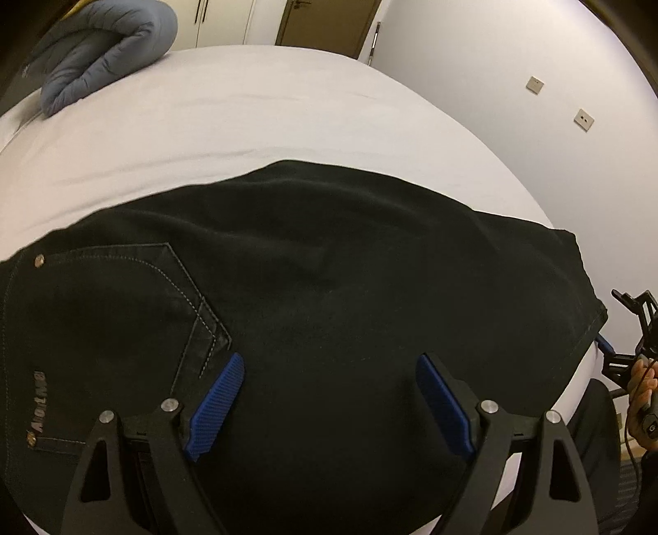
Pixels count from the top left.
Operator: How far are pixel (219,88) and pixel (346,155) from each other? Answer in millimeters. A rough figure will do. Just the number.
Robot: 310
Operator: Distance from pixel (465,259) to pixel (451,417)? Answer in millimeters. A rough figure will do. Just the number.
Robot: 146
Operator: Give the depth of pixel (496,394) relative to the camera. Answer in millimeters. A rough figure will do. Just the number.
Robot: 135
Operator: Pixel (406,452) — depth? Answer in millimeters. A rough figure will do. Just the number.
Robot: 109
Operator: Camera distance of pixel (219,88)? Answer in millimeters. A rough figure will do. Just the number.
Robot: 331
